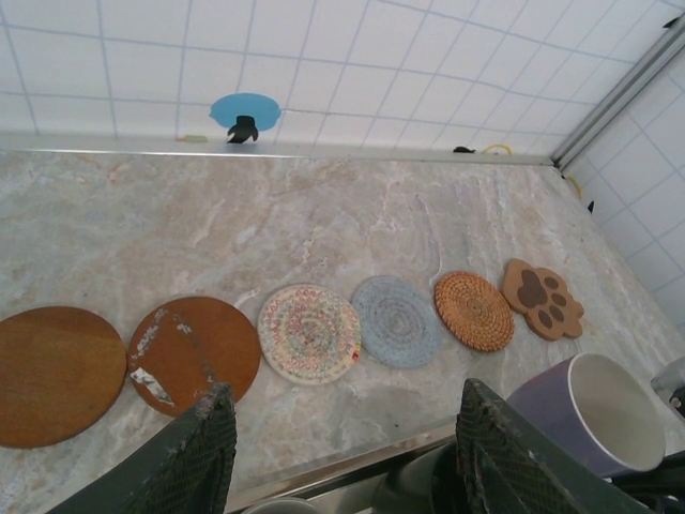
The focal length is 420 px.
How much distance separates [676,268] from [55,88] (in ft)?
2.987

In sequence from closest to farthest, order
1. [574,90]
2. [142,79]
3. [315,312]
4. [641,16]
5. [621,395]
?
[621,395] → [315,312] → [142,79] → [641,16] → [574,90]

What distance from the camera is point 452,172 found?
2.172 ft

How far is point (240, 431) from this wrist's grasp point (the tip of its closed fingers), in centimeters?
28.8

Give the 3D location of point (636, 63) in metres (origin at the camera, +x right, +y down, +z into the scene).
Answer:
(0.491, -0.325, 0.690)

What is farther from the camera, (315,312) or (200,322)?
(315,312)

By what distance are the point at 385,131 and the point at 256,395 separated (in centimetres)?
44.5

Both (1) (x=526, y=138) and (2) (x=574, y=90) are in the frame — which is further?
(1) (x=526, y=138)

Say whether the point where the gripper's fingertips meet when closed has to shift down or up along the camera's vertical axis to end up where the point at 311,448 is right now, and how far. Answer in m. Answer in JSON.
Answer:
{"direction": "down", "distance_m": 0.129}

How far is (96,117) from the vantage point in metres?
0.481

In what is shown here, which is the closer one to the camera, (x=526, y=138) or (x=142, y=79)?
(x=142, y=79)

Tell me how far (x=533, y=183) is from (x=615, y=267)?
0.188 m

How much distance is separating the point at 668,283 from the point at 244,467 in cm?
73.2

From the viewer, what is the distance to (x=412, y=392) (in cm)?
41.9

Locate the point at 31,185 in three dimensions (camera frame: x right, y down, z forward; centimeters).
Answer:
(-30.9, -7.3, 41.4)

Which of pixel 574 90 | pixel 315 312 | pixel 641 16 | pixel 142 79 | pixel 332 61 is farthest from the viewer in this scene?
pixel 574 90

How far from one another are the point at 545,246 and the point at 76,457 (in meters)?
0.620

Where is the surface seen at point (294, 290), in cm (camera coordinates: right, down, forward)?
(-4.8, 3.3, 43.5)

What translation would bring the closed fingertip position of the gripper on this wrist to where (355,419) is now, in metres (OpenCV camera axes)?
(0.012, 0.114, 0.289)

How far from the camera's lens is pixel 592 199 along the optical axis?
0.804 metres

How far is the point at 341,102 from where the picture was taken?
574 mm

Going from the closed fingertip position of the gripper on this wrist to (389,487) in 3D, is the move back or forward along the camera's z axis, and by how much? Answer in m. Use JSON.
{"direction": "forward", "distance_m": 0.242}

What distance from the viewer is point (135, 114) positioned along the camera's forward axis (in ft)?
1.618

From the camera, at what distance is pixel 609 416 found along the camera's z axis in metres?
0.334

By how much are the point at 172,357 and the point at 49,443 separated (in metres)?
0.100

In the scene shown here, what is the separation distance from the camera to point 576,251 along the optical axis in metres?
0.650

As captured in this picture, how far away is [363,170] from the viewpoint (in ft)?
1.944
